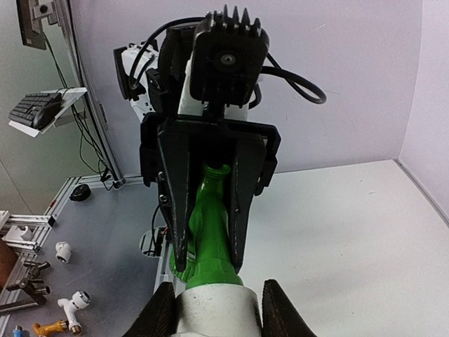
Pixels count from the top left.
Operator: Along the gripper's axis, how far is the green faucet at [211, 227] ahead of the jaws (centimetres)? No need to be exact. Spell it out.
Robot: four centimetres
Operator: What about the white fitting at [214, 312], within 3 centimetres of the jaw tips?
Robot: yes
